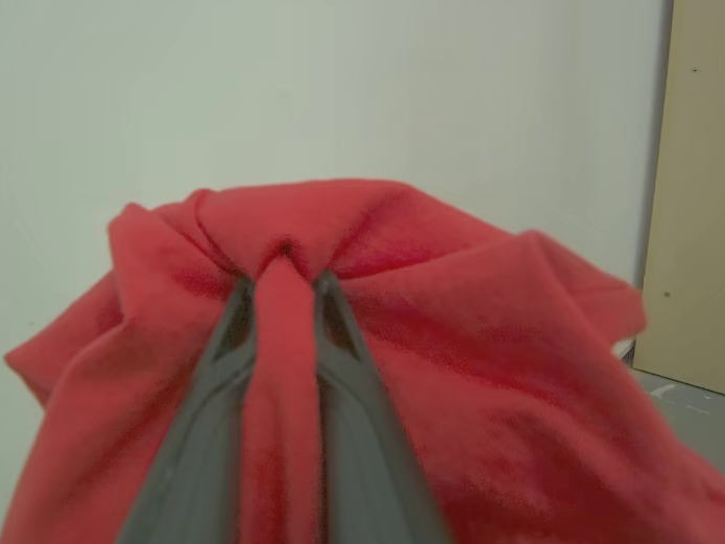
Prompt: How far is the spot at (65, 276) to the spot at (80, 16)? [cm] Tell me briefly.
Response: Roughly 18.3 centimeters.

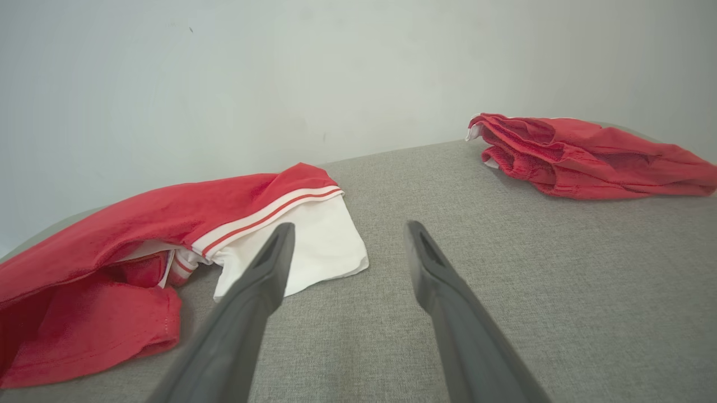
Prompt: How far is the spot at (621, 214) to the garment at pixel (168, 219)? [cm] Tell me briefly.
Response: Roughly 36.8 centimeters.

